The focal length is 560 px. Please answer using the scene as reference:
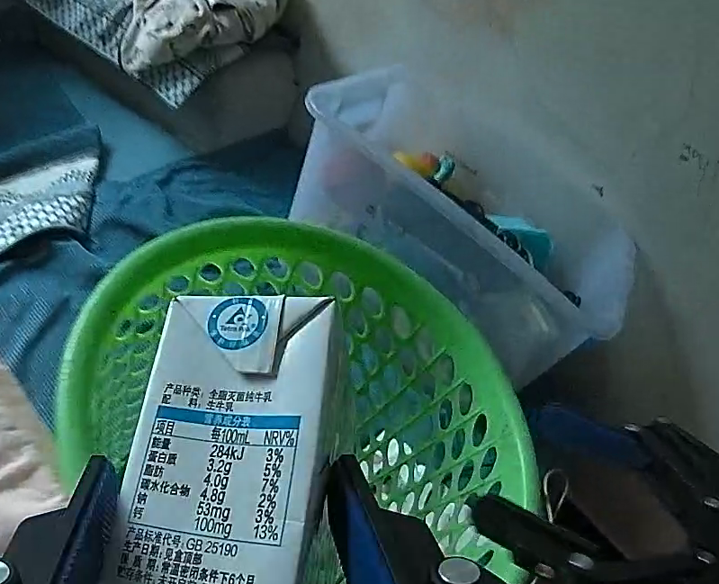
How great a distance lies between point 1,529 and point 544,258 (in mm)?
763

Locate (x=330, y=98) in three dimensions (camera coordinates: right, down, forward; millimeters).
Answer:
(-27, -237, 654)

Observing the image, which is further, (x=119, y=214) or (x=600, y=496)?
(x=600, y=496)

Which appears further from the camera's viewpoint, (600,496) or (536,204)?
(600,496)

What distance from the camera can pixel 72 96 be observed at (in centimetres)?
87.8

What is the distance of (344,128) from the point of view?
0.599 meters

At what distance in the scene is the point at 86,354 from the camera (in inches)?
8.71

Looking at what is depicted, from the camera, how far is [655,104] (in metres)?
0.682

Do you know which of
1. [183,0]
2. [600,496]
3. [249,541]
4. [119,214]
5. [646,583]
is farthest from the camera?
[600,496]

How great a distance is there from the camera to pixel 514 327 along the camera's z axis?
61.9 cm

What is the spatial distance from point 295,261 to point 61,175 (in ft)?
1.786

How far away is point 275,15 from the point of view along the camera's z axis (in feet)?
2.845

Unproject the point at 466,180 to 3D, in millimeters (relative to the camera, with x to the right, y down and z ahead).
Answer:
(177, -177, 872)

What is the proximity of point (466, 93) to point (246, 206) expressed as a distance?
0.394m

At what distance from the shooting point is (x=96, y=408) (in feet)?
0.705

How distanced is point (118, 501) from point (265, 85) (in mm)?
894

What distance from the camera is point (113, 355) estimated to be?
0.800 feet

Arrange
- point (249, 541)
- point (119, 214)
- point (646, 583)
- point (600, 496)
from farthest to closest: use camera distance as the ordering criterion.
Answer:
point (600, 496), point (119, 214), point (646, 583), point (249, 541)

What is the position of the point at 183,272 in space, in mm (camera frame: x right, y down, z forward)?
(-98, -12, 297)

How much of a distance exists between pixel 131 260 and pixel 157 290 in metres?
0.026

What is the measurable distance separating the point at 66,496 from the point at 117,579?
125 mm

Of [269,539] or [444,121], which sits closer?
[269,539]

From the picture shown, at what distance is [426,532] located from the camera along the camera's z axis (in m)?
0.093
